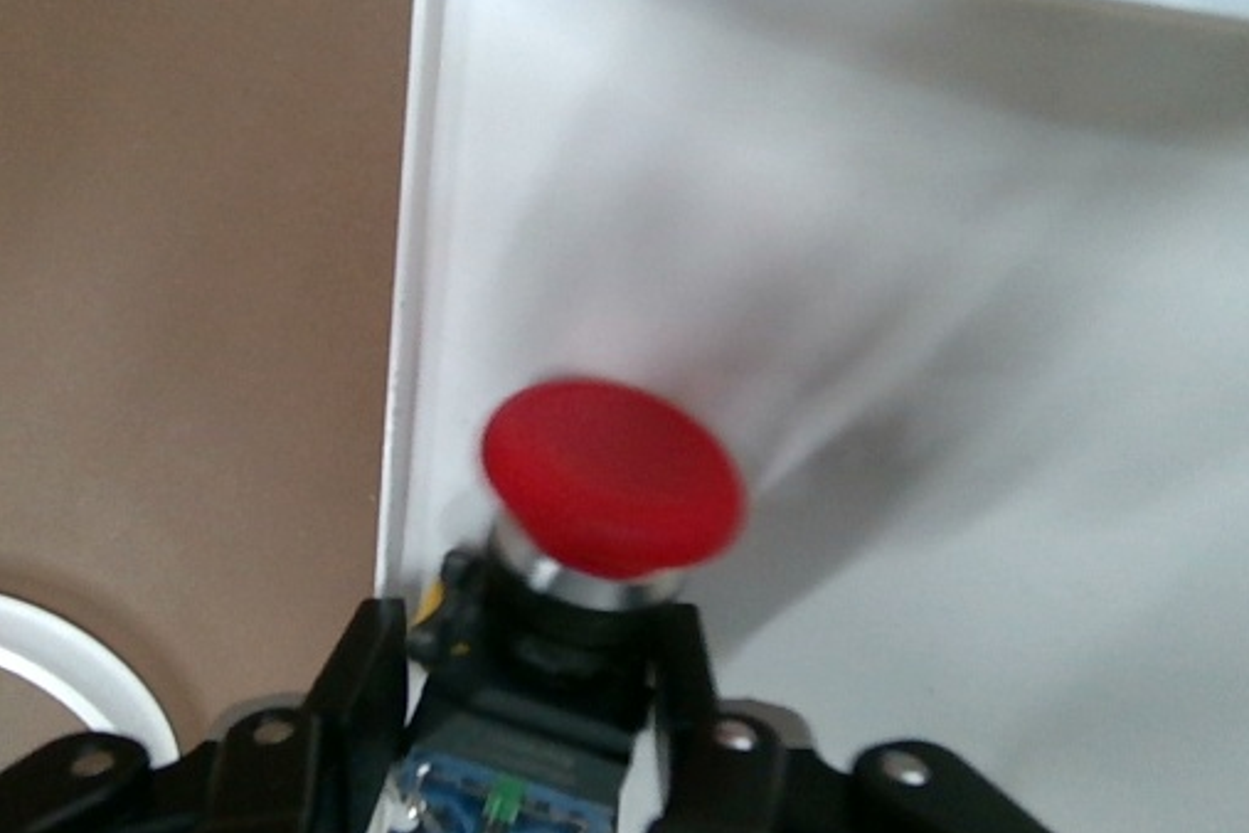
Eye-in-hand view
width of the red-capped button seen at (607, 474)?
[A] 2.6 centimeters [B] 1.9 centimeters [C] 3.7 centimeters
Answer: [C]
